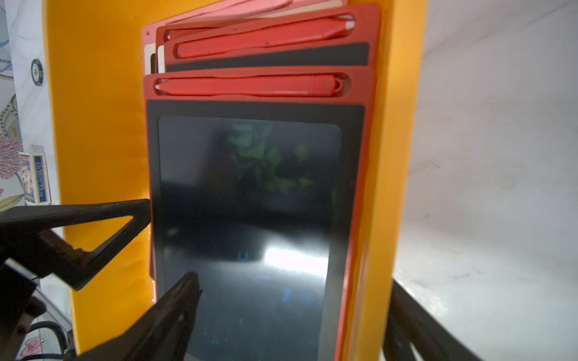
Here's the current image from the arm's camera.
Please estimate the fingertips' distance from the red stylus. Give it in cm. 9.5 cm
